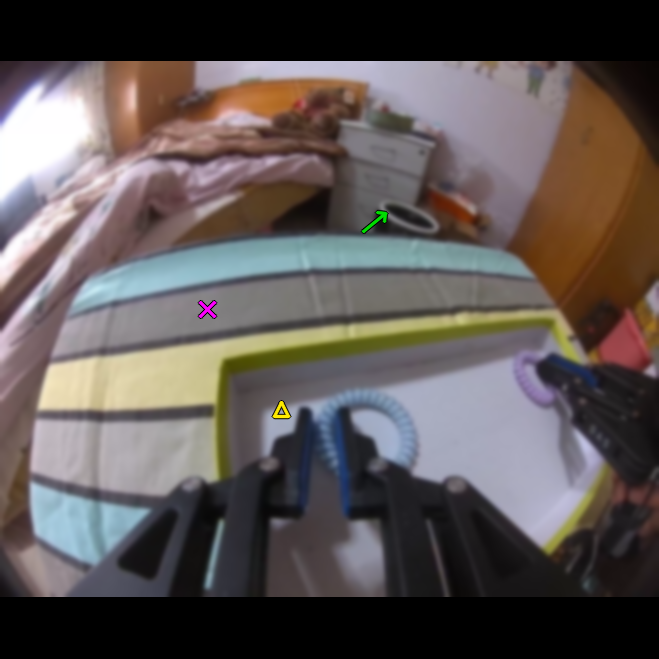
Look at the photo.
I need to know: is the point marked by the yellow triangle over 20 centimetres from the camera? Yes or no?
No.
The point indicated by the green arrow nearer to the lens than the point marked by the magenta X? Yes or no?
No.
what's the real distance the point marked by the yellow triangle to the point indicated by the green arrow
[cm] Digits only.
89.7
